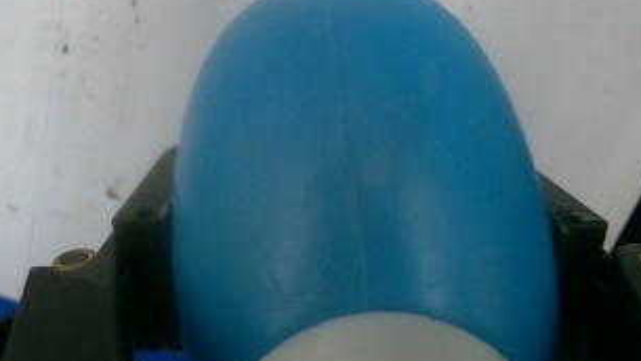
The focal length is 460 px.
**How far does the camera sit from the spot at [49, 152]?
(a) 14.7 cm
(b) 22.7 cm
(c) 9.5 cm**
(b)

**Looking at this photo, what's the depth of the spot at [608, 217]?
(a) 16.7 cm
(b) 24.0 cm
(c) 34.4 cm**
(b)

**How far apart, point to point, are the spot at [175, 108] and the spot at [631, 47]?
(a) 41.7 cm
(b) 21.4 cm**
(b)

